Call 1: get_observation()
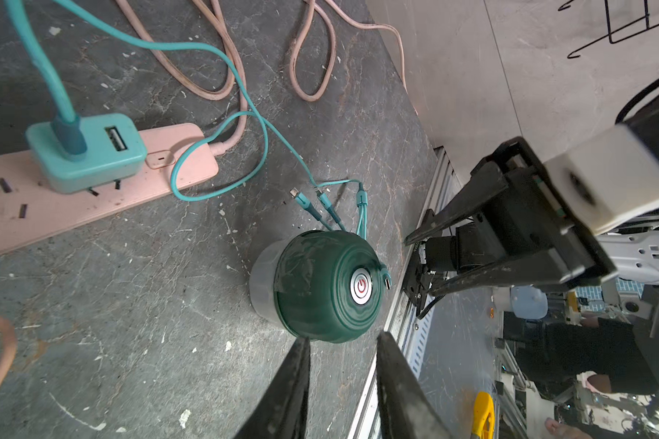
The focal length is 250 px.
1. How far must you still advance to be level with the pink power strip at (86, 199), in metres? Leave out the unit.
0.076
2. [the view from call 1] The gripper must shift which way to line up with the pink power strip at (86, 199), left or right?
left
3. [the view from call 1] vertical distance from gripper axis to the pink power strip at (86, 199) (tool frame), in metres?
up 0.026
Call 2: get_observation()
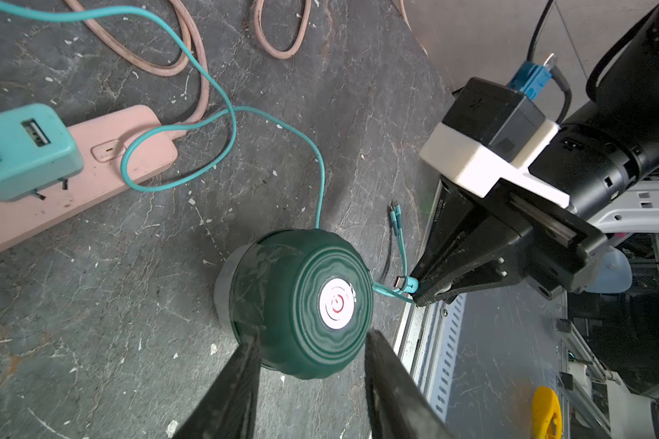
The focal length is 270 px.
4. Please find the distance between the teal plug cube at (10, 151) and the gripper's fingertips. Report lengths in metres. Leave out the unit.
0.153
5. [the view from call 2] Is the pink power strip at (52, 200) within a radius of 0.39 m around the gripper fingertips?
Yes.
